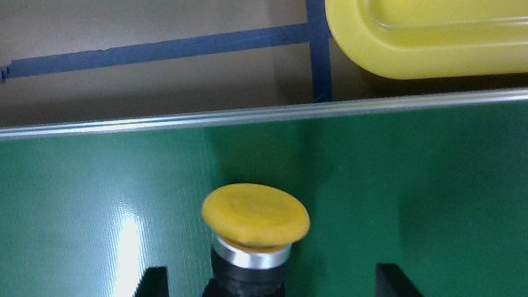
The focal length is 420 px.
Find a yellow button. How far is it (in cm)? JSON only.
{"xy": [249, 215], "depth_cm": 15.4}
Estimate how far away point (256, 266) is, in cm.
14.6
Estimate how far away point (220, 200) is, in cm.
16.1
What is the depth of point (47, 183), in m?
0.18
